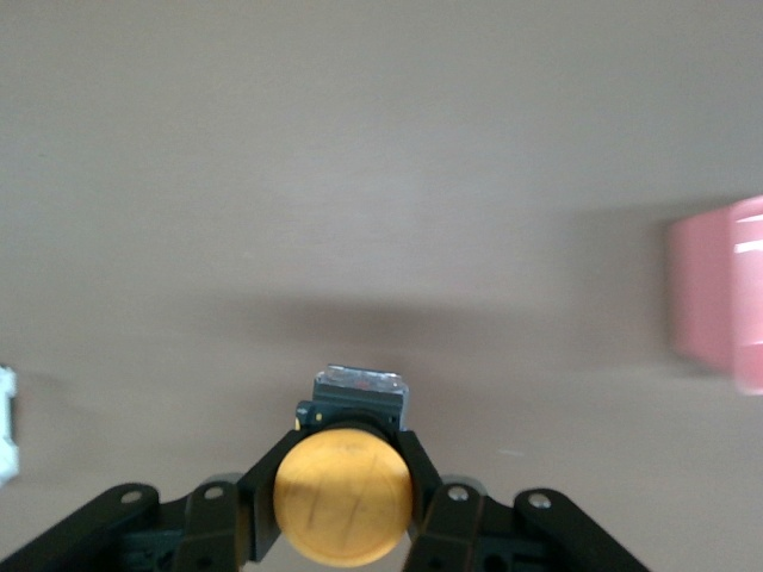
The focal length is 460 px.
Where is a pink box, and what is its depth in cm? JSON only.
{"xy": [717, 244], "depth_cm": 27.1}
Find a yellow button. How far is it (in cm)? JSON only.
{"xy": [342, 493], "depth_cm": 12.2}
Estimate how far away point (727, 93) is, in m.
0.311
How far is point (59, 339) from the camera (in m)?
0.321
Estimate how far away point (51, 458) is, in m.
0.327
